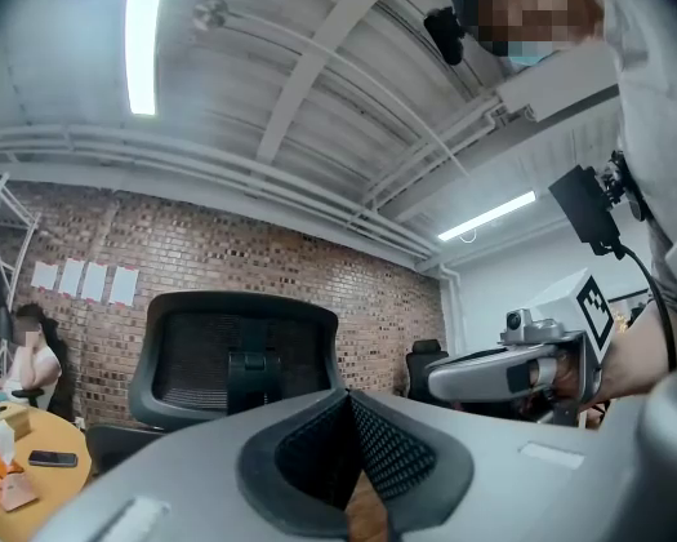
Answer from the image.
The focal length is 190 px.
Taking depth into account, what's the distance between the surface at column 271, row 129 and the surface at column 199, row 141? Roughly is fine.
=> 3ft
how far is the surface at column 378, row 279 from the surface at column 451, row 187 in real life
Roughly is fine.
=> 5ft
Determine the additional camera distance of the surface at column 378, row 279 over the surface at column 451, row 187. Roughly is fine.
=> 2ft
Can you tell how far the surface at column 239, row 220 is from the camera? Roughly is fine.
=> 6ft
How far does the surface at column 436, row 208 lie from the point of view of this shot? Roughly is fine.
=> 9ft
